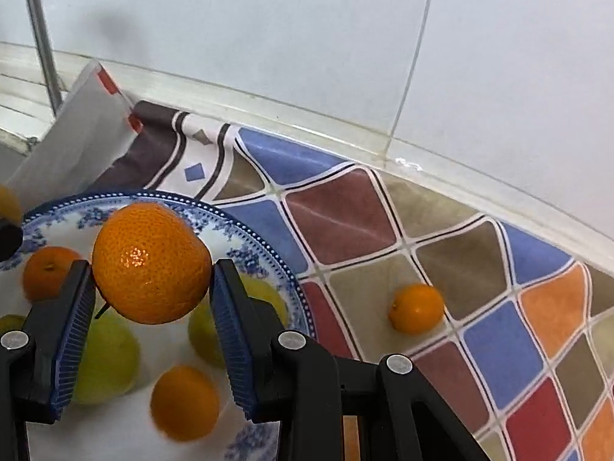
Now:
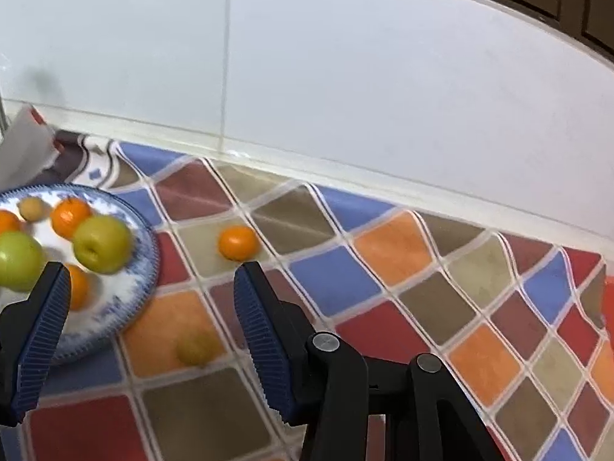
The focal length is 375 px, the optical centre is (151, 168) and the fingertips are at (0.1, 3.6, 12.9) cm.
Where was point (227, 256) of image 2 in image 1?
[400, 329]
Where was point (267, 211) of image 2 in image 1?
[441, 253]
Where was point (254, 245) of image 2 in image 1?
[436, 314]
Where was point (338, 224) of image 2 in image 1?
[513, 274]
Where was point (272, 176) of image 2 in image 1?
[455, 205]
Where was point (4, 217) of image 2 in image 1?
[61, 255]
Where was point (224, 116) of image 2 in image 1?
[402, 108]
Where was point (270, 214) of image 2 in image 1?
[441, 256]
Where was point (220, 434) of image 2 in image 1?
out of view
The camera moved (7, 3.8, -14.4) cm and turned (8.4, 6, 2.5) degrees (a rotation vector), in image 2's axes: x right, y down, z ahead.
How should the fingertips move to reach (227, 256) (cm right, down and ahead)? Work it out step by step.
Match in image 1: (400, 329)
Lens distortion: too large to triangulate
Depth by eye: about 31.7 cm
Right of the camera: about 6.6 cm
Down from the camera: about 7.7 cm
From the fingertips = (right, down, depth) - fingertips = (6.6, 7.7, 31.7) - (0.1, 3.6, 12.9) = (6.5, 4.1, 18.8) cm
If I closed now, would that point be between the fingertips? no
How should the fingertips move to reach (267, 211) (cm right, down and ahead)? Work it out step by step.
Match in image 1: (441, 253)
Lens distortion: too large to triangulate
Depth by eye: about 35.6 cm
Right of the camera: about 11.4 cm
Down from the camera: about 4.2 cm
From the fingertips = (right, down, depth) - fingertips = (11.4, 4.2, 35.6) - (0.1, 3.6, 12.9) = (11.3, 0.6, 22.7) cm
If I closed now, would that point be between the fingertips? no
